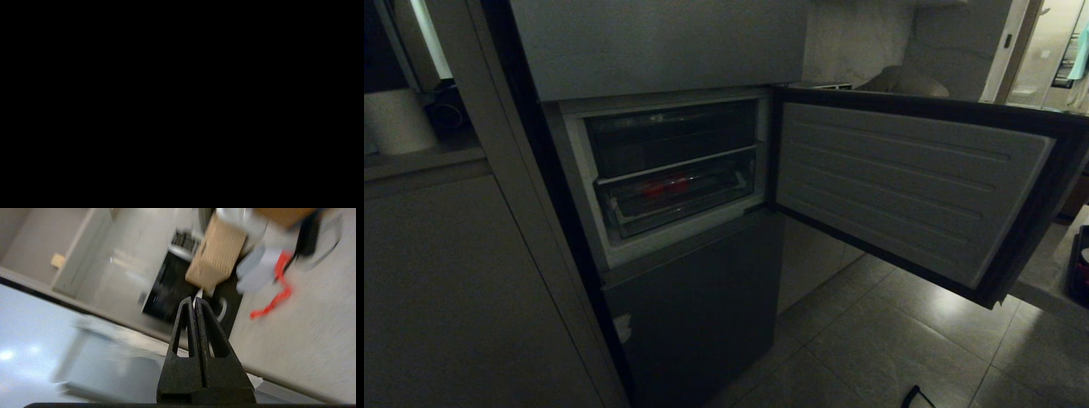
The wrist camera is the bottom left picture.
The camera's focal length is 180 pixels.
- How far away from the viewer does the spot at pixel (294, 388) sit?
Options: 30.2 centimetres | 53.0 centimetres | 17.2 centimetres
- 30.2 centimetres
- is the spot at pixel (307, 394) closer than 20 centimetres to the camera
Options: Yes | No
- No
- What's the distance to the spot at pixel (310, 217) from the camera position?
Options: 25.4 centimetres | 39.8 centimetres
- 39.8 centimetres
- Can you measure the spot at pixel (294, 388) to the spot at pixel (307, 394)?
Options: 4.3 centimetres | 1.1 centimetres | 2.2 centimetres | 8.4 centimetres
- 2.2 centimetres
